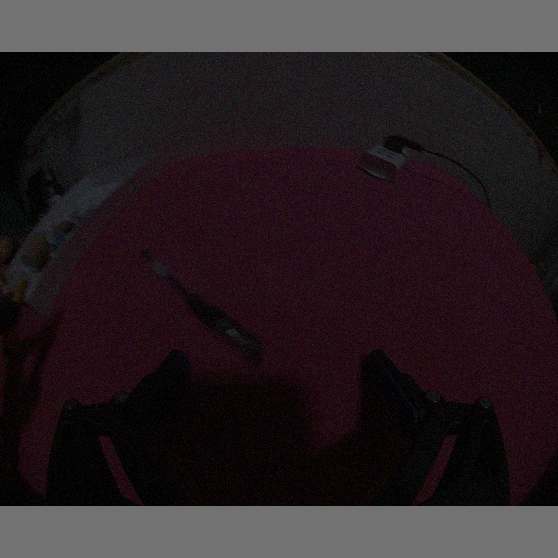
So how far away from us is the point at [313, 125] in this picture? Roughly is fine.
11 inches
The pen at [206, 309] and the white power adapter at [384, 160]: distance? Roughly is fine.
11 inches
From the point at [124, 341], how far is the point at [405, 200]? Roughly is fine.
12 inches
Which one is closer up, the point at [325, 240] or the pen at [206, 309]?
the pen at [206, 309]
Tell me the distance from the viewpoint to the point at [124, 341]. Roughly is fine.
5 inches
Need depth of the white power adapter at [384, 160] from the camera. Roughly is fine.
9 inches
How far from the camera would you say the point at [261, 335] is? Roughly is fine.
5 inches
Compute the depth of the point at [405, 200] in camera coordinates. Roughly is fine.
8 inches
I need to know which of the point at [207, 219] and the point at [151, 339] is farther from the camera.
the point at [207, 219]
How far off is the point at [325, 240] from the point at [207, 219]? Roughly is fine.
5 inches
